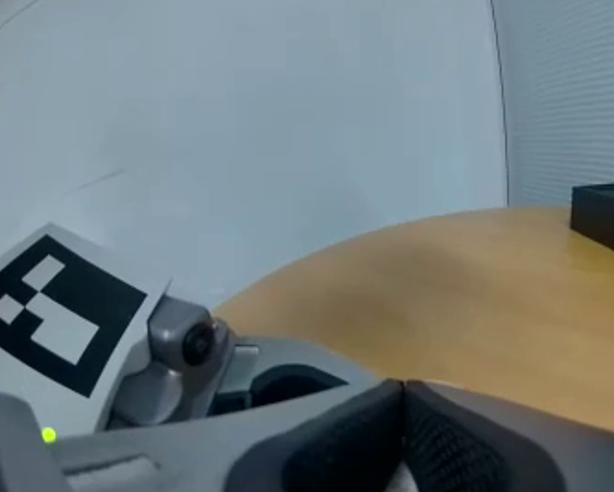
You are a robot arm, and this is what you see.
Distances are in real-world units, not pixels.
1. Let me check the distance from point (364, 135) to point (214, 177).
roughly 26.2 in
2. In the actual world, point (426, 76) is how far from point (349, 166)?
roughly 20.9 in
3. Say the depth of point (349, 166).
roughly 45.8 in
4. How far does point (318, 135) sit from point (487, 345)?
roughly 43.2 in
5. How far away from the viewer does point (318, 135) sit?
roughly 44.9 in
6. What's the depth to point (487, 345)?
roughly 7.9 in
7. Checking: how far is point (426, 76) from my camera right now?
roughly 39.9 in
